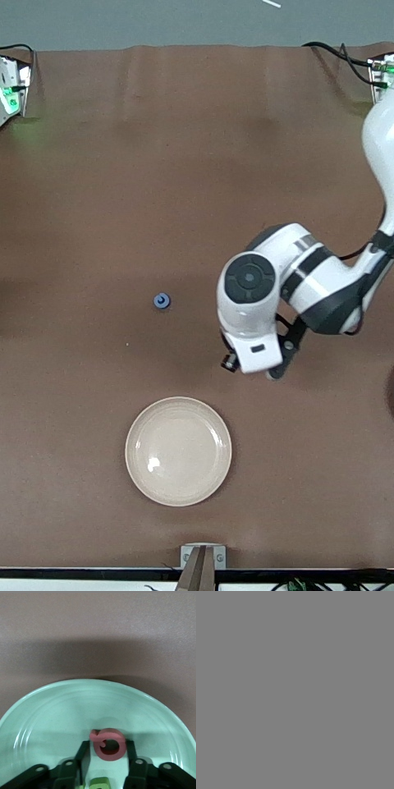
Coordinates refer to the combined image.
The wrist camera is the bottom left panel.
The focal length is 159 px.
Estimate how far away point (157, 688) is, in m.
0.14
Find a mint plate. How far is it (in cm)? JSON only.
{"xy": [48, 715], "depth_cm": 15.1}
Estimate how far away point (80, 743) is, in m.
0.16
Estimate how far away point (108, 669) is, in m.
0.14
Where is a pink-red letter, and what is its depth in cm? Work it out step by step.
Pixel: (118, 753)
Endpoints: (93, 746), (126, 743)
Size in pixels = sqrt((126 - 93)^2 + (746 - 743)^2) = 33 px
Real size ≈ 3.1 cm
Depth = focal length * real size / size in pixels = 159 * 3.1 / 33 = 14.9 cm
